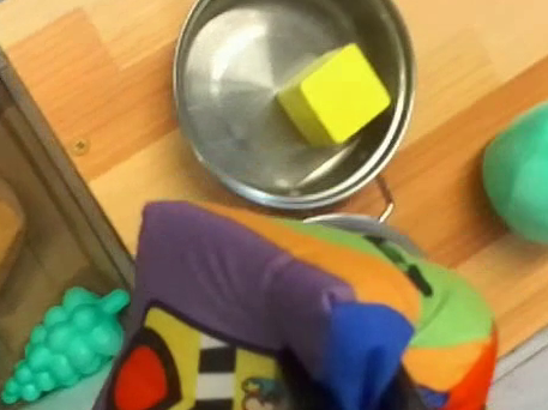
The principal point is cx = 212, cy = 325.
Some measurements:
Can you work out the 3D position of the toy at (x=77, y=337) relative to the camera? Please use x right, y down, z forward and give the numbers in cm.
(-6.0, 0.7, 41.2)
